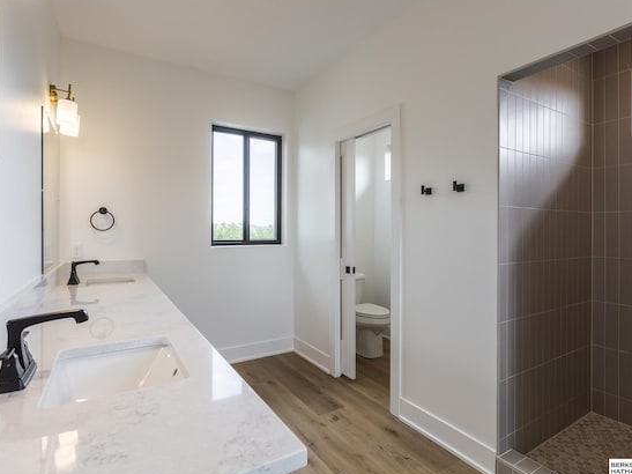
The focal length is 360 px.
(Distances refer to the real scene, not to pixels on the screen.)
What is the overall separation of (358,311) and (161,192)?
2095 millimetres

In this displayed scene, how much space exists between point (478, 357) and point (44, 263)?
95.3 inches

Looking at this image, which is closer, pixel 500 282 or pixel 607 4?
pixel 607 4

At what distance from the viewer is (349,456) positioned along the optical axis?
2.00m

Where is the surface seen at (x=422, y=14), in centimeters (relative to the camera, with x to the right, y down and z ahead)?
(66, -138, 220)

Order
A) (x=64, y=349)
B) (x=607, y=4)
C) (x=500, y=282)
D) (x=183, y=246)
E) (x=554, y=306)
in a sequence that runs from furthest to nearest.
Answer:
(x=183, y=246) > (x=554, y=306) > (x=500, y=282) > (x=607, y=4) > (x=64, y=349)

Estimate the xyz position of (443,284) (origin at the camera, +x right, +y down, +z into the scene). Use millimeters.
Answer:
(739, 278, 2061)

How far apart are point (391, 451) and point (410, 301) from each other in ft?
2.83

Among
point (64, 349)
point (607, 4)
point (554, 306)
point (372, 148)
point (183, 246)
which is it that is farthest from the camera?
point (372, 148)

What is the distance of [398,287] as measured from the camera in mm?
2355

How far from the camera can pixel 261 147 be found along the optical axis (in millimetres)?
3718

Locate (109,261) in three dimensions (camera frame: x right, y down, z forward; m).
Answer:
(-1.64, 0.20, 2.92)

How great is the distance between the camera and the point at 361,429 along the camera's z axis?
227 cm

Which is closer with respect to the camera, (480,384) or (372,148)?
(480,384)

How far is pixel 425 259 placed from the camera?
2.17 metres

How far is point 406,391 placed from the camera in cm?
234

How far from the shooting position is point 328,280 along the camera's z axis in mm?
3189

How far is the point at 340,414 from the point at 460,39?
96.0 inches

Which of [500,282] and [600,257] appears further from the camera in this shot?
[600,257]

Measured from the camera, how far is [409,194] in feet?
7.52

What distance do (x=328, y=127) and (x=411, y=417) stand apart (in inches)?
92.5

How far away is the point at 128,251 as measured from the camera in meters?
3.01

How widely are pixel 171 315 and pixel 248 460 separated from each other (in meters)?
1.09
